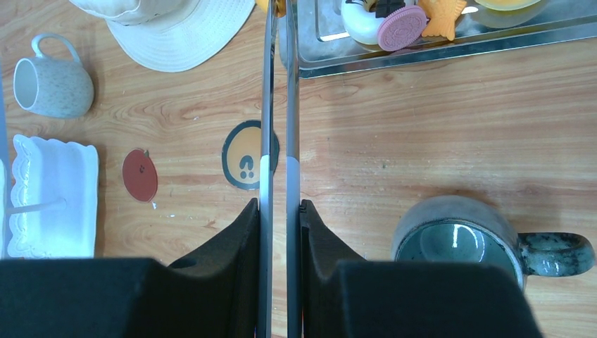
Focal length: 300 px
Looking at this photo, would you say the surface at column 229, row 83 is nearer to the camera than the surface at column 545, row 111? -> no
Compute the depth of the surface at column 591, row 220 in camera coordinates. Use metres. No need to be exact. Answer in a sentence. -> Relative to the camera, the surface at column 591, row 220 sits at a depth of 0.24 m.
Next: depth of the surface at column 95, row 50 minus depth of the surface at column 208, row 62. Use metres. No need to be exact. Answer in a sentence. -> The range offset of the surface at column 95, row 50 beyond the surface at column 208, row 62 is 0.11 m.
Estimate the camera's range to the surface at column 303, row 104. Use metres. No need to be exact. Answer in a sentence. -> The z-distance from the camera to the surface at column 303, row 104 is 0.35 m.
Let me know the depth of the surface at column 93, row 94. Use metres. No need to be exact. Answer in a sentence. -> Looking through the camera, the surface at column 93, row 94 is about 0.51 m away.
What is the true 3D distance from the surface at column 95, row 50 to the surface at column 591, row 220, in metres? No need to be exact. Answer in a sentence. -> Measured in 3D, the distance from the surface at column 95, row 50 to the surface at column 591, row 220 is 0.69 m.
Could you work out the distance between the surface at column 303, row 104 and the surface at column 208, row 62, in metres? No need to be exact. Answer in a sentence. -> distance from the surface at column 303, row 104 to the surface at column 208, row 62 is roughly 0.15 m
